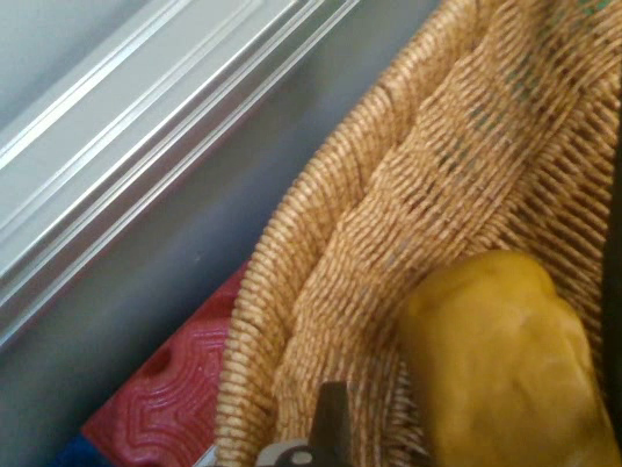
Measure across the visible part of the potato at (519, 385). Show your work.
True size ≈ 5.4 cm
Opposite edges: (420, 414), (593, 364)
Size in the image = √((593 - 420)² + (414 - 364)²) = 180 px
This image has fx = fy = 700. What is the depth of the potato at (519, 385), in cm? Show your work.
Depth = focal length · true size / size in the image = 700 · 5.4 / 180 = 21.0 cm
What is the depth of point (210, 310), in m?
0.528
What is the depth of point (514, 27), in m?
0.261
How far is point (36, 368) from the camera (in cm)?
46.6
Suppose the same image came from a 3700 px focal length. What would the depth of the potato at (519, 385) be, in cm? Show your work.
Depth = focal length · true size / size in the image = 3700 · 5.4 / 180 = 111.0 cm
